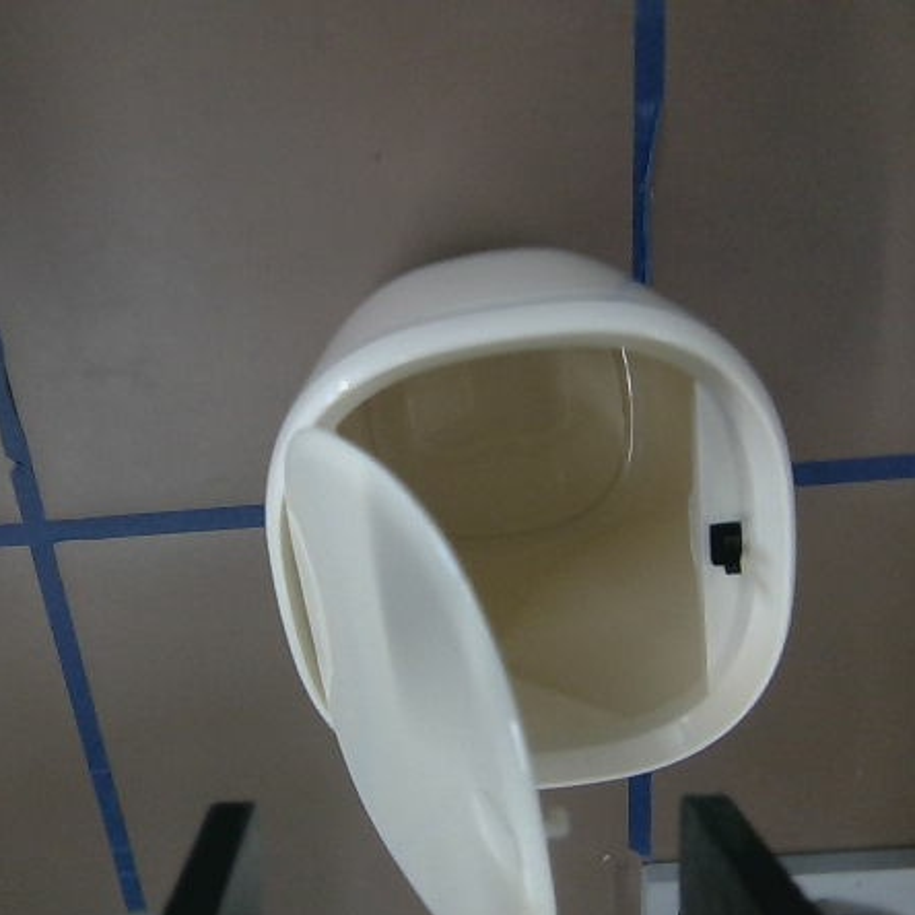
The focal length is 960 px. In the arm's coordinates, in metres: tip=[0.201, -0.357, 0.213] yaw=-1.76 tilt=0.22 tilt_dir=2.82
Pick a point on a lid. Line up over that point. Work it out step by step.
Lid: pixel (425, 722)
Going straight down, the gripper lands at: (460, 731)
Offset right in the picture ≈ -0.007 m
Offset up in the picture ≈ -0.004 m
Picture right, in the arm's axes = (cos(yaw), sin(yaw)) = (cos(-1.76), sin(-1.76)) = (-0.188, -0.982)
Picture up, in the arm's axes = (-sin(yaw), cos(yaw)) = (0.982, -0.188)
Move = offset right × picture right + offset up × picture up = -0.007 × (-0.188, -0.982) + (-0.004) × (0.982, -0.188) = (-0.003, 0.008) m
Target = tip + move = (0.201, -0.357) + (-0.003, 0.008) = (0.198, -0.349) m
Distance to move = √((-0.003)² + 0.008²) = 0.009 m
Lined up before moving (within 0.02 m)? 0.009 < 0.02, so yes
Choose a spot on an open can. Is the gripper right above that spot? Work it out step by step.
Open can: pixel (596, 555)
Going straight down, the gripper lands at: (460, 731)
Offset right in the picture ≈ 0.054 m
Offset up in the picture ≈ -0.026 m (measured parallel to the ground, though from here the point appears above the landing spot)
Picture right, in the arm's axes = (cos(yaw), sin(yaw)) = (cos(-1.76), sin(-1.76)) = (-0.188, -0.982)
Picture up, in the arm's axes = (-sin(yaw), cos(yaw)) = (0.982, -0.188)
Move = offset right × picture right + offset up × picture up = 0.054 × (-0.188, -0.982) + (-0.026) × (0.982, -0.188) = (-0.036, -0.048) m
Target = tip + move = (0.201, -0.357) + (-0.036, -0.048) = (0.165, -0.405) m
Distance to move = √((-0.036)² + (-0.048)²) = 0.060 m
Lined up (within 0.02 m)? 0.060 ≥ 0.02, so no
